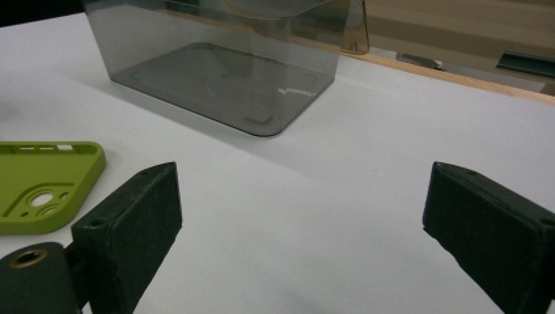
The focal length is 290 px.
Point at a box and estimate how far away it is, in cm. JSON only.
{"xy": [232, 58], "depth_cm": 21.5}
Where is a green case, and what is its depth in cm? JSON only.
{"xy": [51, 170], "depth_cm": 20.2}
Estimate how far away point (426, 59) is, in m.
1.353
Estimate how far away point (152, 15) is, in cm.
23.2
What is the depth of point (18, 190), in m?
0.187
